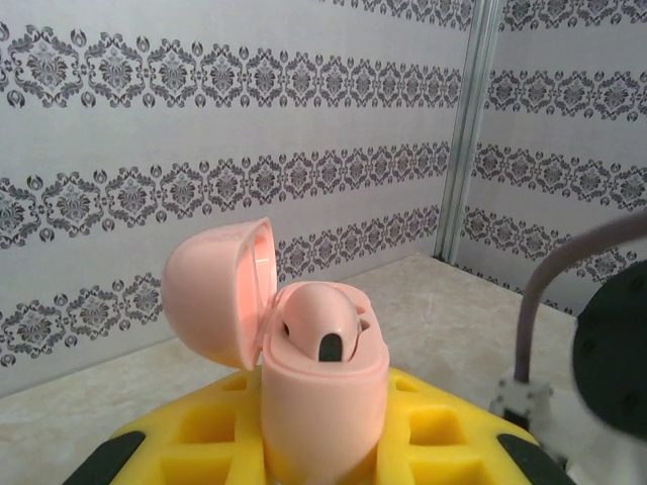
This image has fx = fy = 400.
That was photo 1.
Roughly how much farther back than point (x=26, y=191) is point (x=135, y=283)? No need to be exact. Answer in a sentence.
The depth of point (x=135, y=283) exceeds that of point (x=26, y=191) by 99 mm.

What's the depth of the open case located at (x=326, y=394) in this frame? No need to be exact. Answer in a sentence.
The picture puts the open case located at (x=326, y=394) at a depth of 55 mm.

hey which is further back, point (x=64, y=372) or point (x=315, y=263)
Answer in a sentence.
Of point (x=64, y=372) and point (x=315, y=263), the one with the larger depth is point (x=315, y=263).

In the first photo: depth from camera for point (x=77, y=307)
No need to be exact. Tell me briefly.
Point (x=77, y=307) appears at a camera distance of 455 mm.

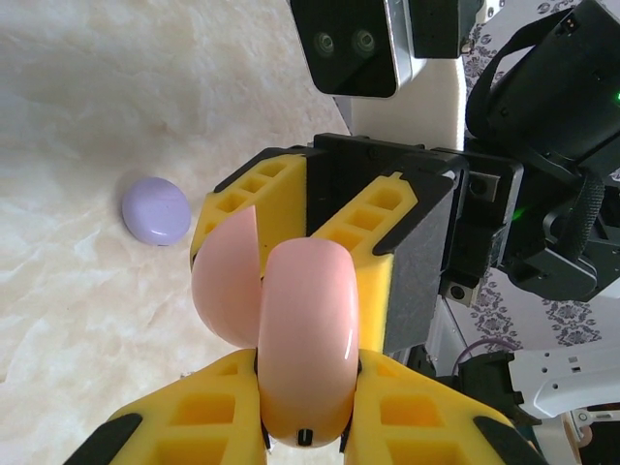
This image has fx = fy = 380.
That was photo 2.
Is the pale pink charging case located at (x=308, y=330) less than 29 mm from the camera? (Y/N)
N

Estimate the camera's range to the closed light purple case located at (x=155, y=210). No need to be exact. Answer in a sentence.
The closed light purple case located at (x=155, y=210) appears at a camera distance of 257 mm.

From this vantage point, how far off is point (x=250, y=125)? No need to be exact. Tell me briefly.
Point (x=250, y=125) sits 411 mm from the camera.

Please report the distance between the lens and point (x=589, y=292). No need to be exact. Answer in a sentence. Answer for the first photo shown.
The estimated depth of point (x=589, y=292) from the camera is 694 mm.

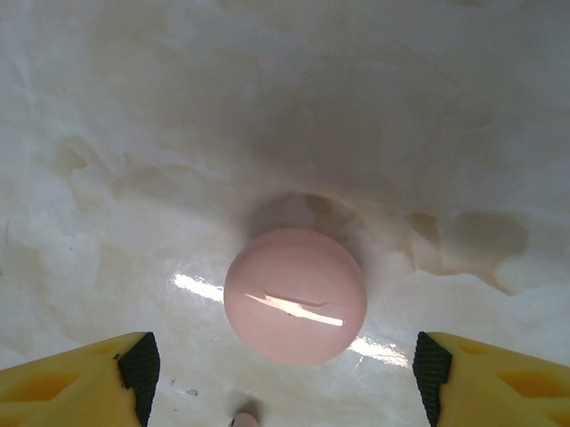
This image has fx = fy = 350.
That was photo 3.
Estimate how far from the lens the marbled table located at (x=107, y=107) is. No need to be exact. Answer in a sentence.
The marbled table located at (x=107, y=107) appears at a camera distance of 127 mm.

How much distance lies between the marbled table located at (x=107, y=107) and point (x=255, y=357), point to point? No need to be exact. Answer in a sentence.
The estimated distance from point (x=255, y=357) to the marbled table located at (x=107, y=107) is 112 mm.

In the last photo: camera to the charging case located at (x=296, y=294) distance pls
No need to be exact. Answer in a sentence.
Looking through the camera, the charging case located at (x=296, y=294) is about 113 mm away.

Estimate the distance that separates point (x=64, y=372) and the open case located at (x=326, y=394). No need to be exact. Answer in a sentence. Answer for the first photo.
The segment joining point (x=64, y=372) and the open case located at (x=326, y=394) has a length of 528 mm.

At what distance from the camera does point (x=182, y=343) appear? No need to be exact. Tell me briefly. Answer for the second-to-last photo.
Along the camera's viewing axis, point (x=182, y=343) is 264 mm out.

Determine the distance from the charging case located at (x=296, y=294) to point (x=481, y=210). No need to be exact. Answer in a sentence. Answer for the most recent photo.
A string stretched from the charging case located at (x=296, y=294) to point (x=481, y=210) would measure 68 mm.

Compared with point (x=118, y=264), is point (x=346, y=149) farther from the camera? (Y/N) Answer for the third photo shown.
N

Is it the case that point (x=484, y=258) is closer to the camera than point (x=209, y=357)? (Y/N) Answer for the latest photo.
Y

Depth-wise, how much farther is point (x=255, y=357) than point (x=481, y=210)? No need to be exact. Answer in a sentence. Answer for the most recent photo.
The depth of point (x=255, y=357) minus the depth of point (x=481, y=210) comes out to 28 mm.

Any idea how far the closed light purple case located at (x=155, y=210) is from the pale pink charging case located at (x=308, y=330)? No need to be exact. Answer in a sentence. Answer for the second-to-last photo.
A string stretched from the closed light purple case located at (x=155, y=210) to the pale pink charging case located at (x=308, y=330) would measure 215 mm.

